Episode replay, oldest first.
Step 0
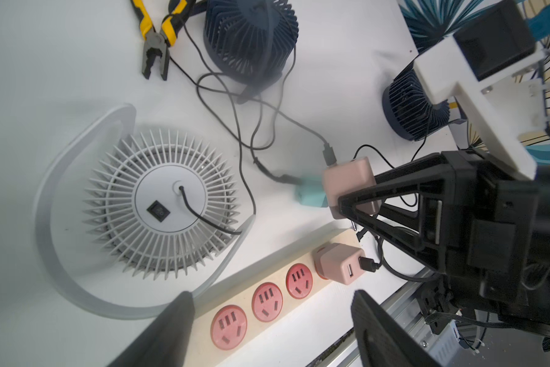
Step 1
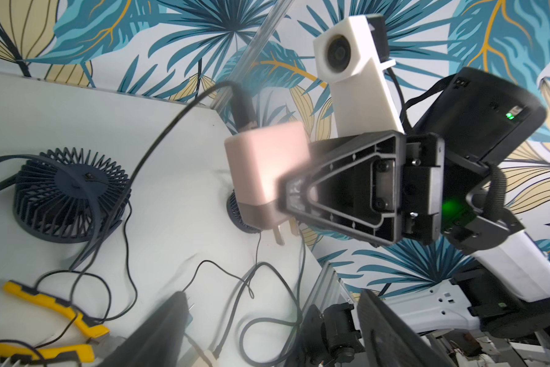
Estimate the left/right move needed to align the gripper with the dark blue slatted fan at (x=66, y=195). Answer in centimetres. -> Left by 27.8cm.
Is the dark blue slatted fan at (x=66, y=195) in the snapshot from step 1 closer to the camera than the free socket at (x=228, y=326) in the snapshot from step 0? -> No.
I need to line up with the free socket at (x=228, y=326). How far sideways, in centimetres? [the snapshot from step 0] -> Left by 4.3cm.
